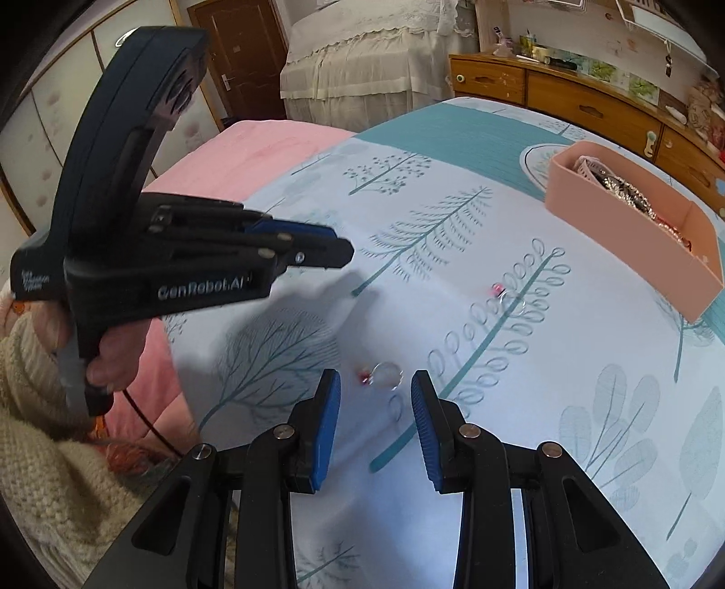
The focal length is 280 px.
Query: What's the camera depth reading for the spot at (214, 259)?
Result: 3.8 inches
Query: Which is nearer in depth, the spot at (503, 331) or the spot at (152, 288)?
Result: the spot at (152, 288)
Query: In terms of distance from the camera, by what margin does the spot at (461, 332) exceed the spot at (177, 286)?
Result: 2.4 inches
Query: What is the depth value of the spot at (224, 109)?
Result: 82.3 inches
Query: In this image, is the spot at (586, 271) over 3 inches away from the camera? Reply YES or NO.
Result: YES
